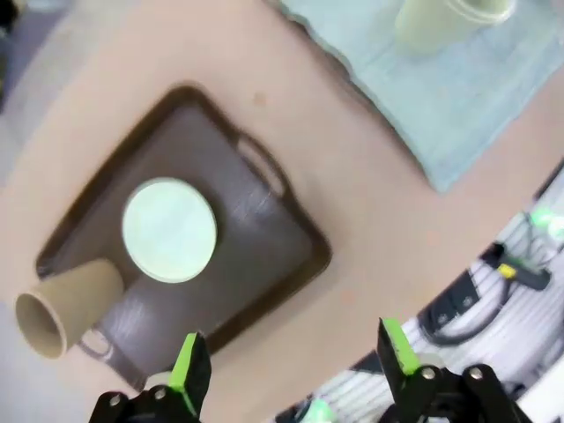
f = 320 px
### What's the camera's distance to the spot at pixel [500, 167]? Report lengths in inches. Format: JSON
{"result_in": 14.8}

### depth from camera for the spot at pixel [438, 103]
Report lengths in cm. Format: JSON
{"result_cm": 35.1}

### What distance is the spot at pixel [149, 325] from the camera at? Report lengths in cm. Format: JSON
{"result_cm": 43.2}

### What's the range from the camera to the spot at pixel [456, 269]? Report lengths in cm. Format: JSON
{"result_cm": 40.5}

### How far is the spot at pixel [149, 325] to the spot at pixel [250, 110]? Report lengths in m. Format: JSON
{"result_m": 0.337}

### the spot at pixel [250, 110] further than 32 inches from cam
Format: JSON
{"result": false}

